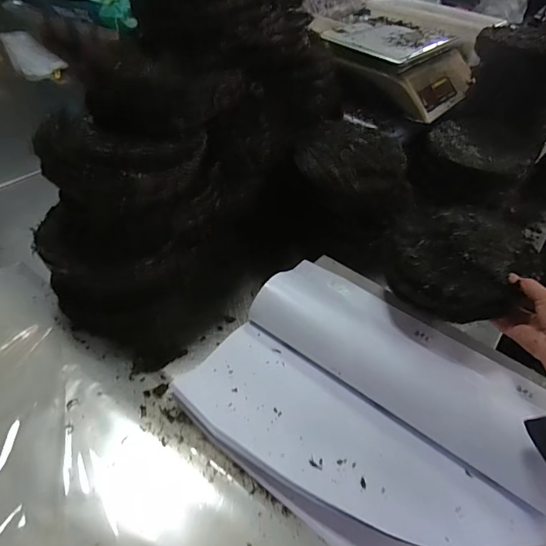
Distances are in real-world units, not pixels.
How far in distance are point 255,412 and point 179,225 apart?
0.28 meters

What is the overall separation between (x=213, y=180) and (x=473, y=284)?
1.316 feet

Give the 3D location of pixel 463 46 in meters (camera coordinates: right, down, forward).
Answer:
(0.539, -0.640, 1.113)

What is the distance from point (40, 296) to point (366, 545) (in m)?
0.60

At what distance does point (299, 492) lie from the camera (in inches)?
17.72

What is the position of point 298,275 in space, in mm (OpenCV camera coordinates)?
(42, 5, 659)

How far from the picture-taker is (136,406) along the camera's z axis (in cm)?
52.8

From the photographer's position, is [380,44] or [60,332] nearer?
[60,332]

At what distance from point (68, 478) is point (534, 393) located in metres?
0.63

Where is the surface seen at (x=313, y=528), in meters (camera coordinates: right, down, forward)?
(0.046, 0.291, 0.442)

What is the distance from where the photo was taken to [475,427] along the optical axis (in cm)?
52.0

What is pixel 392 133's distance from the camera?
0.88 m

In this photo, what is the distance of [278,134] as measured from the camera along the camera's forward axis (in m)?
0.71

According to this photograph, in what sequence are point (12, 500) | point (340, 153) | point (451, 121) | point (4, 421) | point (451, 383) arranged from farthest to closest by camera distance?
point (451, 121) → point (340, 153) → point (451, 383) → point (4, 421) → point (12, 500)

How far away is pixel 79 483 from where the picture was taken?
1.489 feet

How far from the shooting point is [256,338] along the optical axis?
24.08 inches

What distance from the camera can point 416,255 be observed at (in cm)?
57.8

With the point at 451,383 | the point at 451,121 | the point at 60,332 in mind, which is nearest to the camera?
the point at 451,383

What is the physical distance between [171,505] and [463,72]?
118.3 centimetres

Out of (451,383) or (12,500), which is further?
(451,383)

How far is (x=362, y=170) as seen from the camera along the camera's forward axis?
27.75 inches

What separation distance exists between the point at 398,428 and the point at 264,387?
192 millimetres
